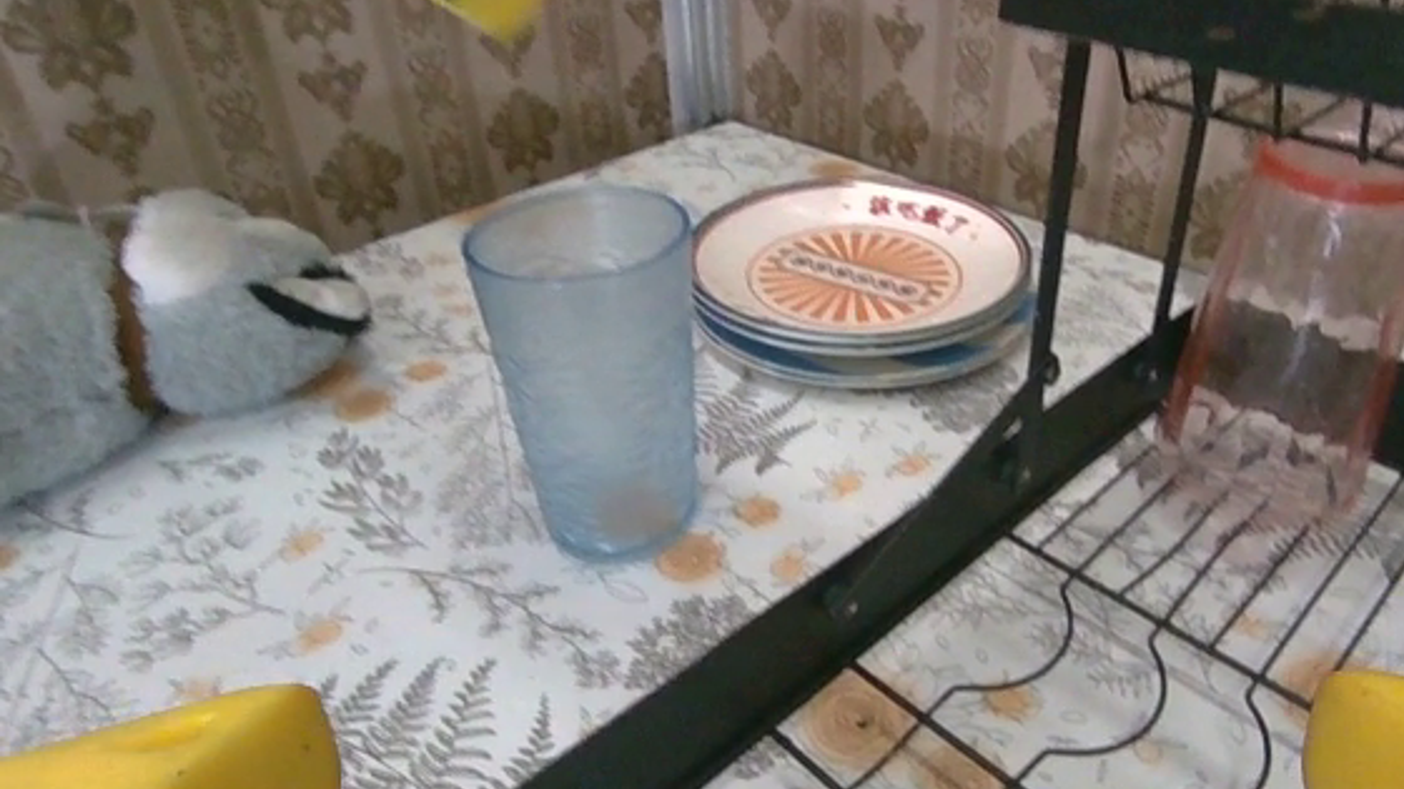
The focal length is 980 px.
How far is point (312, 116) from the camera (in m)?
0.69
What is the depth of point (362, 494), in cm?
45.0
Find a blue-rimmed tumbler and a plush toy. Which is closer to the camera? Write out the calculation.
Blue-rimmed tumbler: at (560, 319), depth ≈ 33.8 cm
Plush toy: at (181, 304), depth ≈ 45.4 cm
Compare the depths: 33.8 < 45.4
Answer: blue-rimmed tumbler
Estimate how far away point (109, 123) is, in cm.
60.5
